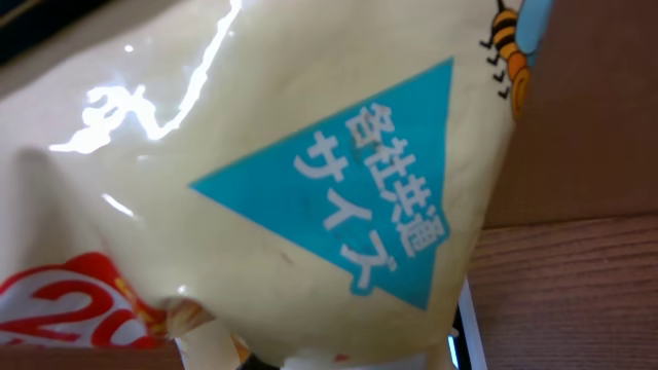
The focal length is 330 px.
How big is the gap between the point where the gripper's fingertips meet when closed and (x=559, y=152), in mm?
211

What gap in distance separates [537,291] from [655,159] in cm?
11.5

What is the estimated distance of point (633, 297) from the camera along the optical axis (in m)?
0.219

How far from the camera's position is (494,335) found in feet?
0.766

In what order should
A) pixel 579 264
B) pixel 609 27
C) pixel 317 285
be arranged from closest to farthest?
pixel 317 285 < pixel 609 27 < pixel 579 264

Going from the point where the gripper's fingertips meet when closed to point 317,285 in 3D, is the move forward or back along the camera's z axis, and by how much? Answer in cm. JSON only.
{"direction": "back", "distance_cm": 2.8}

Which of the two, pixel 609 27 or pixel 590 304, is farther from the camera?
pixel 590 304

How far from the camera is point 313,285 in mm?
67

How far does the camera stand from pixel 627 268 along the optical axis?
230 mm

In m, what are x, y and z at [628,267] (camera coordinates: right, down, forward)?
(0.211, 0.059, 0.231)

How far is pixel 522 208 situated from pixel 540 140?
0.069 meters

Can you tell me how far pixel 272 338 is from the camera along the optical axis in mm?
67

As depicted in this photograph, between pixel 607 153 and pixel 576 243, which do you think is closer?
pixel 607 153

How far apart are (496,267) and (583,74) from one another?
0.150m

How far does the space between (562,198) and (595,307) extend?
3.07 inches

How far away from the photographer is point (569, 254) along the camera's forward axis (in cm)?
25.0

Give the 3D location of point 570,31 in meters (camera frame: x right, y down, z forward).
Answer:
(0.124, -0.077, 0.168)

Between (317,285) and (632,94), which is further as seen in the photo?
(632,94)

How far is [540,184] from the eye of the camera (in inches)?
9.69

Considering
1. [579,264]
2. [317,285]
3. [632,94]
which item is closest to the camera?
[317,285]

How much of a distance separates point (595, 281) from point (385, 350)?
0.795 ft

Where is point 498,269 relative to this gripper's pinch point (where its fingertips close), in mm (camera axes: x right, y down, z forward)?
(136, 33, 166)

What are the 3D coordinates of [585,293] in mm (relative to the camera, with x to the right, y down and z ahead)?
(181, 77, 230)

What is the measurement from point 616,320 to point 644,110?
133 mm

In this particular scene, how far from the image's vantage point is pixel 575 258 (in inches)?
9.72

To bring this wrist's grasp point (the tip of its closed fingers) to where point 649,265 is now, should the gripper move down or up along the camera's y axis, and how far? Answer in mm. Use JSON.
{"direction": "down", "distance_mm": 21}

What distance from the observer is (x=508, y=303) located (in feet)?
0.797
